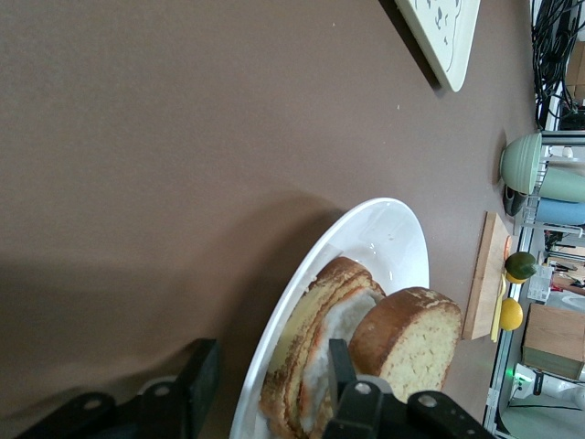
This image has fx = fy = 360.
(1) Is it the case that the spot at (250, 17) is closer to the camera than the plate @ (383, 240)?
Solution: yep
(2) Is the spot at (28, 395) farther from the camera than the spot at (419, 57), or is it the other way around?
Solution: the spot at (419, 57)
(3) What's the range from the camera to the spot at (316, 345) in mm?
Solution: approx. 181 millimeters
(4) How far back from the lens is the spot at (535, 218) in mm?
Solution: approx. 959 millimeters
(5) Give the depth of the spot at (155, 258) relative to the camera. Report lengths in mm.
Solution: approx. 130 millimeters
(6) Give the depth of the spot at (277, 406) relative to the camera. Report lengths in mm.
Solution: approx. 176 millimeters
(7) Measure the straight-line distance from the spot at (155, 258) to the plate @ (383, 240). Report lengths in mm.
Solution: approx. 157 millimeters
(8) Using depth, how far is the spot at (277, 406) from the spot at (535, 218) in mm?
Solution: approx. 1032 millimeters
